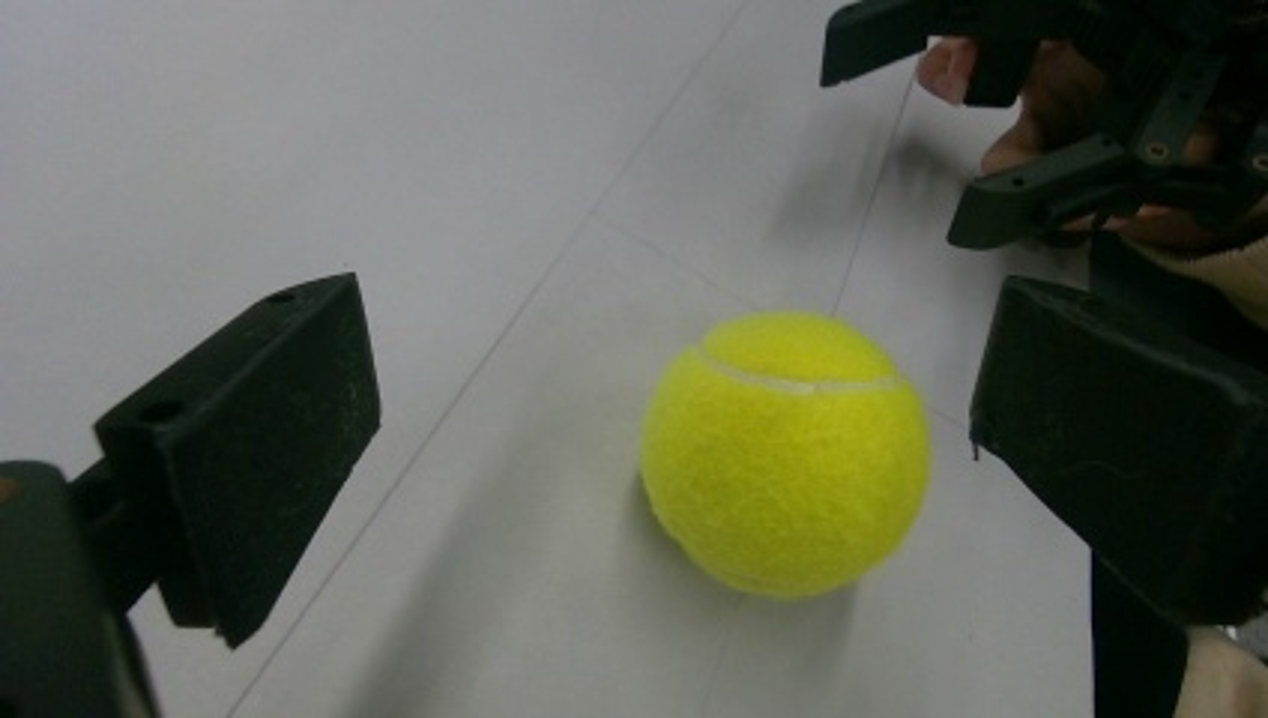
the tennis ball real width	6 centimetres.
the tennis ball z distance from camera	13 centimetres.
